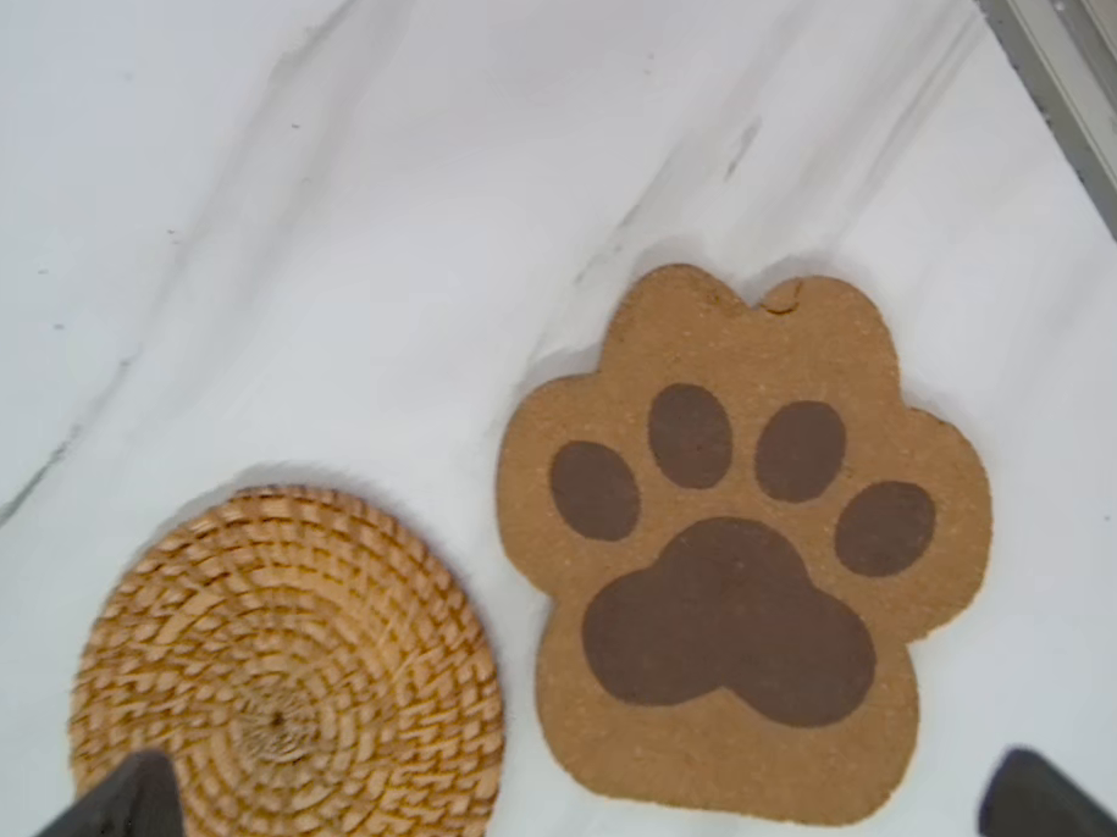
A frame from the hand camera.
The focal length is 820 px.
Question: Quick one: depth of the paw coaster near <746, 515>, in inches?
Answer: 7.8 in

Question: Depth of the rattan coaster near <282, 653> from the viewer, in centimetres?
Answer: 20.2 cm

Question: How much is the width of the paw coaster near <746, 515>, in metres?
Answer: 0.116 m

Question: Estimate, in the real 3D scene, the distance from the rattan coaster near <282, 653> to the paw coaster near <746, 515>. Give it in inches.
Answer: 4.6 in

